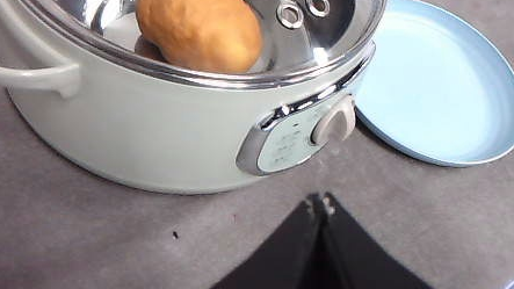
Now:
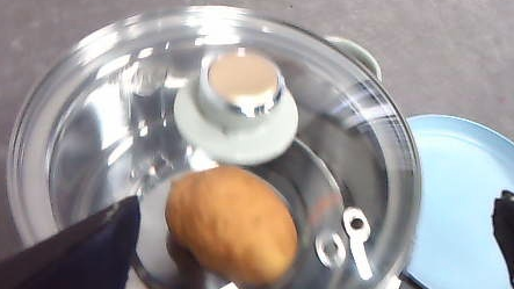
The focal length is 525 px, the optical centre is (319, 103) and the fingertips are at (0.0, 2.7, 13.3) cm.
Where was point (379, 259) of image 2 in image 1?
[340, 49]
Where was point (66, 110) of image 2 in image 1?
out of view
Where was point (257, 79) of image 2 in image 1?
out of view
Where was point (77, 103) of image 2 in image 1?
out of view
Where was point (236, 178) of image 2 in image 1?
out of view
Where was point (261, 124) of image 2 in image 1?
out of view
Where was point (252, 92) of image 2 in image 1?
out of view
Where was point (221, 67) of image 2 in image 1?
out of view
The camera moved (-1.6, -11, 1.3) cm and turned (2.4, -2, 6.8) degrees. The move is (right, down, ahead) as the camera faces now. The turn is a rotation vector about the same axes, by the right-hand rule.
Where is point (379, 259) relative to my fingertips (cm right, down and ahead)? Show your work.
Same point in image 1: (340, 49)
Lens distortion: small
With the camera's turn undone = (340, 49) rotated by (-2.4, 2, -6.8) degrees = (353, 68)
Parallax in y = 68 - 259 = -191 px
Pixels from centre = 68 - 103 = -35 px
Depth = (focal length × move down - pixels from centre × move ahead) / parallax = (525 × (-11) - (-35) × 1.3) / (-191) = (-5775 - (-45.5)) / (-191) = -5729.5 / (-191) = 30.0 cm
Right of the camera = (x - centre x) × depth / focal length = (379 - 319) × 30.0 / 525 = 3.4 cm
Down from the camera = (y - centre y) × depth / focal length = (259 - 103) × 30.0 / 525 = 8.9 cm
Offset = (right, down, depth) - fingertips = (3.4, 8.9, 30.0) - (0.0, 2.7, 13.3) = (3.4, 6.2, 16.7) cm
Is that point where the fingertips would close? no
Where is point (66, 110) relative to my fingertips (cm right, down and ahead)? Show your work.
Same point in image 1: out of view, so can't triangulate
Estimated depth ≈ 31.4 cm
Right of the camera = (x - centre x) × depth / focal length = (66 - 319) × 31.4 / 525 = -15.1 cm
Down from the camera = (y - centre y) × depth / focal length = (110 - 103) × 31.4 / 525 = 0.4 cm
Offset = (right, down, depth) - fingertips = (-15.1, 0.4, 31.4) - (0.0, 2.7, 13.3) = (-15.1, -2.3, 18.1) cm
Is that point where the fingertips would close? no
